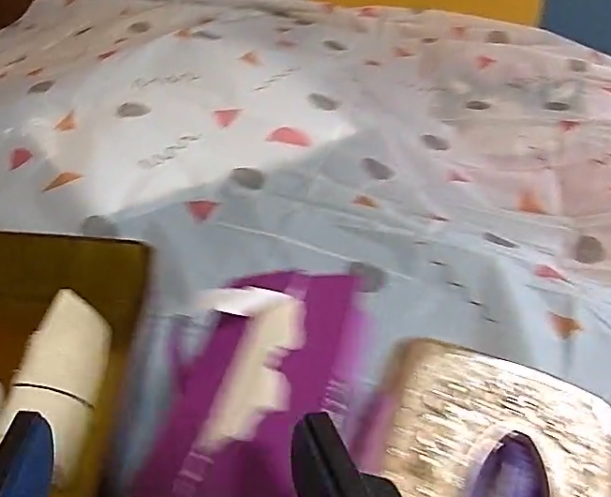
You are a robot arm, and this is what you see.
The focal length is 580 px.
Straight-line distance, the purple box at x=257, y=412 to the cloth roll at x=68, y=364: 15.6 cm.
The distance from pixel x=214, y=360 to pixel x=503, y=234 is 37.2 cm.
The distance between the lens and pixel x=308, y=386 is 16.9 cm.
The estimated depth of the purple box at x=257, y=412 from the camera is 16.5 cm.
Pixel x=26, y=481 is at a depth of 8.8 cm.
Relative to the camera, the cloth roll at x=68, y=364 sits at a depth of 27.7 cm.
